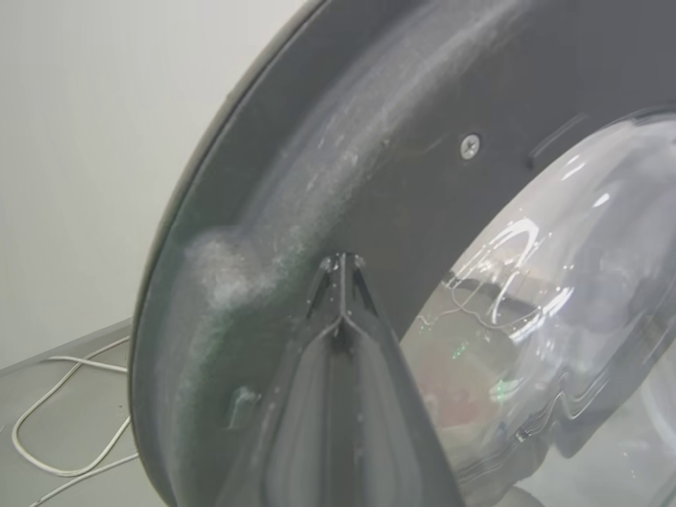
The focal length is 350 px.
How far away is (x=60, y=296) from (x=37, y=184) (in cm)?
27.1

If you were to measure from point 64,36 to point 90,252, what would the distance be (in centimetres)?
43.6

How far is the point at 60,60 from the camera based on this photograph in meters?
0.603

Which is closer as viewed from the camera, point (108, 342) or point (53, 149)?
point (53, 149)

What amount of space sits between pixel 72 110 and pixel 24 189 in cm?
17.8

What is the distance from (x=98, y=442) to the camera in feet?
2.160

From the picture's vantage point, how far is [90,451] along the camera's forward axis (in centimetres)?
64.1

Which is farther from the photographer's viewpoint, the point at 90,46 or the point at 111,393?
the point at 111,393

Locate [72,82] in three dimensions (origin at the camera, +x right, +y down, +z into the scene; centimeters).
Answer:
(-49.2, -31.6, 62.6)

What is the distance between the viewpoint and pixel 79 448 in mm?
646

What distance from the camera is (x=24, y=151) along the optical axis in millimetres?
632

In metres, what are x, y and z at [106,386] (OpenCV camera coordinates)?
(-0.513, 0.295, 0.776)

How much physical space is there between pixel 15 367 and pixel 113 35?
772mm

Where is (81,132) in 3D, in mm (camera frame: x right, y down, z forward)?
(-505, -237, 673)

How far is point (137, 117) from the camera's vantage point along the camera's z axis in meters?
0.711

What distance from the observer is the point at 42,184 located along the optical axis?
67.6 cm

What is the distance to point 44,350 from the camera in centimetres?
83.0

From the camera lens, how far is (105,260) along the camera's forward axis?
80.9 centimetres

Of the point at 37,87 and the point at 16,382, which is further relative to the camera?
the point at 16,382

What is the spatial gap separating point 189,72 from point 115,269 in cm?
48.7

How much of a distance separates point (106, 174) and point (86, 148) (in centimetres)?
6.0
